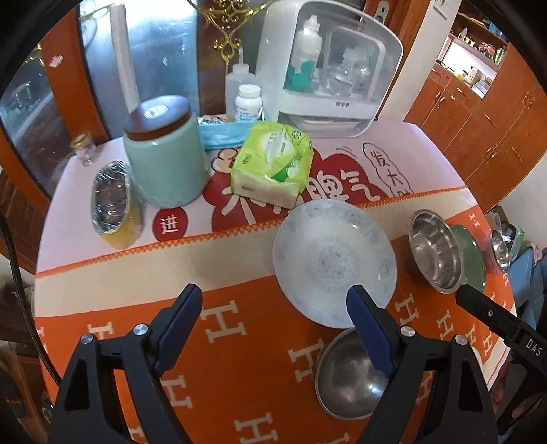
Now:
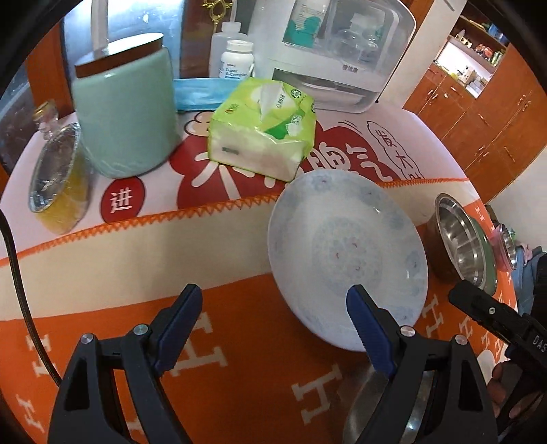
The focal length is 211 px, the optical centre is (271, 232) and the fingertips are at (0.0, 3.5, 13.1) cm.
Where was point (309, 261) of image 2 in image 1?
[303, 267]
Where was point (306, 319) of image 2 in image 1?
[300, 307]
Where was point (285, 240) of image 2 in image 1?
[286, 253]
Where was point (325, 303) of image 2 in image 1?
[314, 296]
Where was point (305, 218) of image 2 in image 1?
[301, 237]
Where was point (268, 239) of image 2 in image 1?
[273, 253]
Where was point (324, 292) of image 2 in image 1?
[314, 289]
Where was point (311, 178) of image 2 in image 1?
[306, 207]
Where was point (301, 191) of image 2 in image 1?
[298, 217]
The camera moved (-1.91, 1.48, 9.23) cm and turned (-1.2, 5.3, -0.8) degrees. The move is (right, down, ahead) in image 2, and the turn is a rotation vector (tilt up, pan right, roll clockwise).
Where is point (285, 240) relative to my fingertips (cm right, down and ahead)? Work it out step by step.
In image 1: (286, 253)
Lens distortion: small
With the camera's turn undone = (286, 253) rotated by (1.2, -5.3, 0.8) degrees = (266, 249)
Disparity in x = 266 - 285 = -19 px
Pixels from centre = 266 - 271 = -5 px
Depth = (focal length * move right - pixels from centre * move ahead) / disparity = (211 * (-1.91) - (-5) * 9.23) / (-19) = (-403.01 - (-46.15)) / (-19) = -356.86 / (-19) = 18.8 cm
Right of the camera = (x - centre x) * depth / focal length = (285 - 271) * 18.8 / 211 = 1.2 cm
Down from the camera = (y - centre y) * depth / focal length = (240 - 232) * 18.8 / 211 = 0.7 cm
Offset = (right, down, depth) - fingertips = (1.2, 0.7, 18.8) - (0.0, 3.5, 13.1) = (1.2, -2.8, 5.7) cm
Would the fingertips close on that exact spot? no
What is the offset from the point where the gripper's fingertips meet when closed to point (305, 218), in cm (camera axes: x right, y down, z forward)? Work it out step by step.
In image 1: (301, 237)
Lens distortion: small
With the camera's turn undone = (301, 237) rotated by (1.2, -5.3, 0.8) degrees = (281, 233)
Disparity in x = 281 - 305 = -24 px
Pixels from centre = 281 - 271 = 10 px
Depth = (focal length * move right - pixels from centre * move ahead) / disparity = (211 * (-1.91) - 10 * 9.23) / (-24) = (-403.01 - 92.3) / (-24) = -495.31 / (-24) = 20.6 cm
Right of the camera = (x - centre x) * depth / focal length = (305 - 271) * 20.6 / 211 = 3.3 cm
Down from the camera = (y - centre y) * depth / focal length = (218 - 232) * 20.6 / 211 = -1.4 cm
Offset = (right, down, depth) - fingertips = (3.3, -1.4, 20.6) - (0.0, 3.5, 13.1) = (3.3, -4.9, 7.5) cm
Would the fingertips close on that exact spot? no
